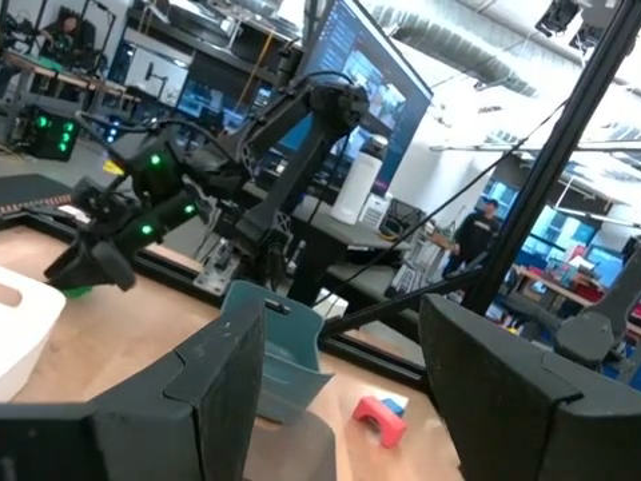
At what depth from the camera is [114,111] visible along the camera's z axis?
497.7 centimetres

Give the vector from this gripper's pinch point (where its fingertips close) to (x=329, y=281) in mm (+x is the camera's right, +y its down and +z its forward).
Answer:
(15, 81, 968)

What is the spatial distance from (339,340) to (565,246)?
514.7cm

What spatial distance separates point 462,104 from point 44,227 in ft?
16.002

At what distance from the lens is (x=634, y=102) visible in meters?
4.235

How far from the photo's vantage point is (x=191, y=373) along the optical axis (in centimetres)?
6.5

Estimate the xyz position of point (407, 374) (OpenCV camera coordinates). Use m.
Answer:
(0.152, 0.236, 0.766)

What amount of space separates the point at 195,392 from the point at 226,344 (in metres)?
0.017

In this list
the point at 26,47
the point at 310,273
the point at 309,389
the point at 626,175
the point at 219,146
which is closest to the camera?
the point at 309,389

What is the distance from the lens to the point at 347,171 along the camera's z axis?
134.2 centimetres

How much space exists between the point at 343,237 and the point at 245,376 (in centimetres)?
103.0

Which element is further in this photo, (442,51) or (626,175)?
(626,175)

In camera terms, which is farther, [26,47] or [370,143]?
[26,47]

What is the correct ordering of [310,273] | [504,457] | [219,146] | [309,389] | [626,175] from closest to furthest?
1. [504,457]
2. [309,389]
3. [219,146]
4. [310,273]
5. [626,175]

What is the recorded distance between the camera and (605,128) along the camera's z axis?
432.5cm

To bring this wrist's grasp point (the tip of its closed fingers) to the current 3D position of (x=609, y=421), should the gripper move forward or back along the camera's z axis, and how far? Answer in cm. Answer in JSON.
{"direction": "back", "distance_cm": 6.0}

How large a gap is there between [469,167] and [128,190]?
4.952 meters

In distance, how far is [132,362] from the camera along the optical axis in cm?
46.9

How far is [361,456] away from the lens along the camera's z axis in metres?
0.500

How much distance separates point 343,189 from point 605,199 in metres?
4.898

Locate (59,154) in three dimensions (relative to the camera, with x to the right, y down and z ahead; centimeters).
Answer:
(-268.2, -88.4, 428.6)

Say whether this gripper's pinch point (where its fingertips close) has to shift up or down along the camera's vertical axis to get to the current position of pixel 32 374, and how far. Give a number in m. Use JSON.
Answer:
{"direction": "down", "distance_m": 0.104}

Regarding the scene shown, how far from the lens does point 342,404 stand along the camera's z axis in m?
0.597

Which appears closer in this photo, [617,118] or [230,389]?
[230,389]

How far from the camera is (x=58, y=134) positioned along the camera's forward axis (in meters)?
4.241

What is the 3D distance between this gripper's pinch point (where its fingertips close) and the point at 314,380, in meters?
0.384

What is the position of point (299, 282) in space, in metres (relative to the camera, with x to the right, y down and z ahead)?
(-0.055, 0.107, 1.100)
